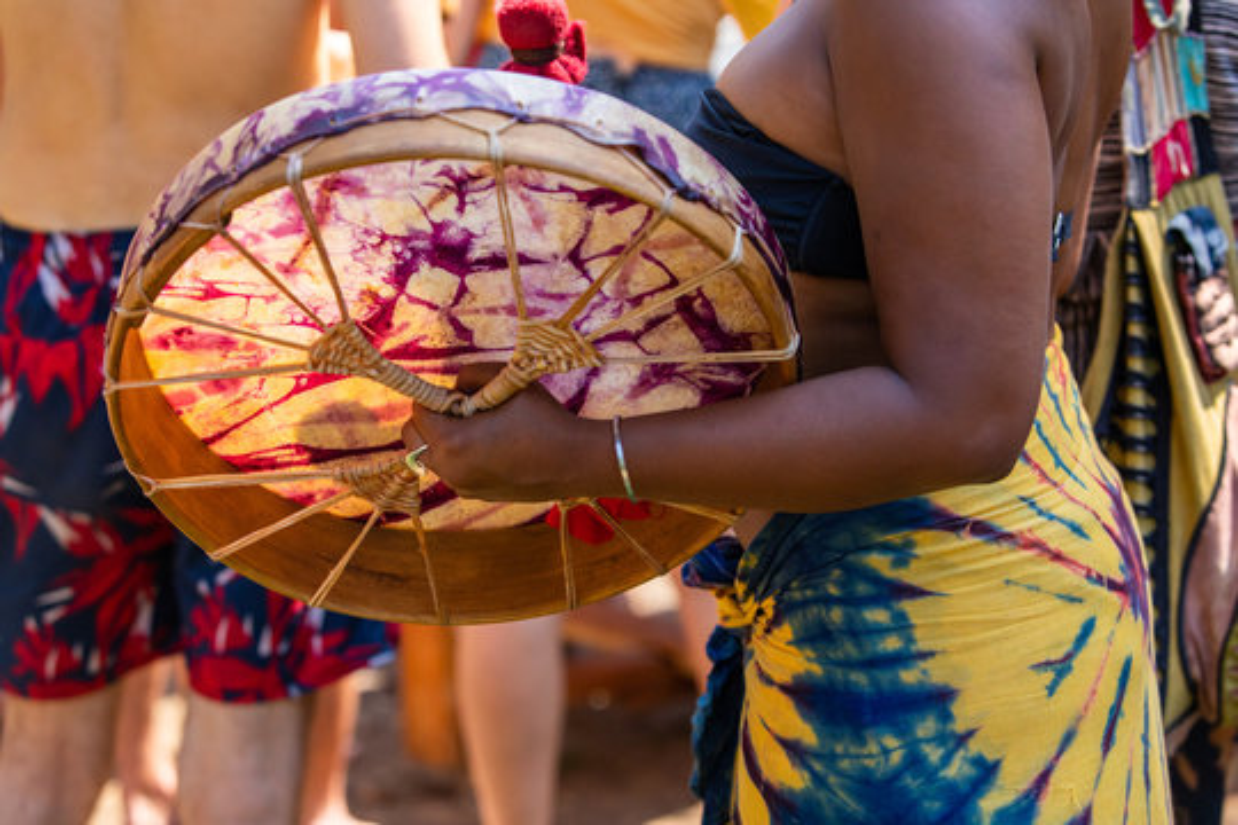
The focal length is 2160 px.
- distance the silver bangle bracelet near [622, 459] to the shaman frame drum near [409, 303]: 0.23 m
- depth of the black bikini top near [798, 195]: 1.29 m
- depth of the shaman frame drum near [409, 303]: 1.39 m
- the silver bangle bracelet near [622, 459] z distance from camera: 1.23 m
- the spot at [998, 122] camera depth: 1.17 m
- the spot at [989, 610] distance from lens: 1.30 m
- the spot at [196, 342] depth estimate: 1.40 m
